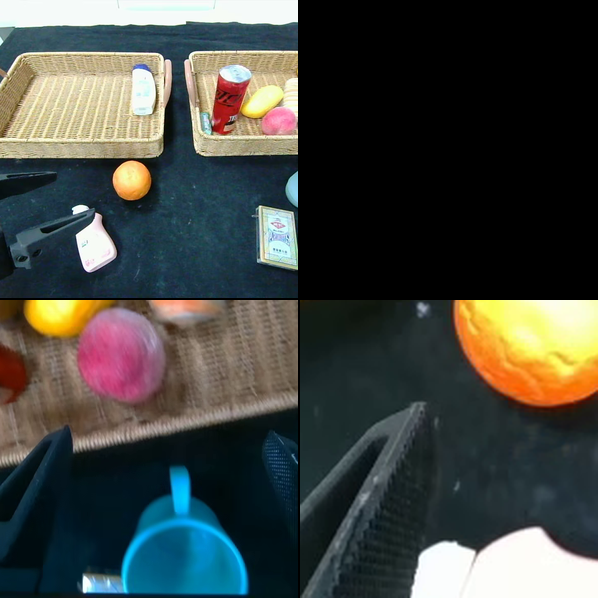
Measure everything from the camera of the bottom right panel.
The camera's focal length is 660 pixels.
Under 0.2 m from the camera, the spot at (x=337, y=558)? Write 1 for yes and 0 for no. 1
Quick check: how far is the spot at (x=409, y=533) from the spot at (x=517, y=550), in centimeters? The distance separating the spot at (x=409, y=533) and the spot at (x=517, y=550) is roughly 12.9 cm.
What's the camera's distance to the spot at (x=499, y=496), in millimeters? In this image, the depth of the spot at (x=499, y=496) is roughly 266 mm.
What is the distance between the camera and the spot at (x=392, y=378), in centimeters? The depth of the spot at (x=392, y=378) is 28.0 cm.
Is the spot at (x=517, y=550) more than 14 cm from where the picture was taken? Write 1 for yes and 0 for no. 1
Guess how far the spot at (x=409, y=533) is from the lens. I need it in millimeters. Along the camera's viewing axis, the spot at (x=409, y=533) is 112 mm out.
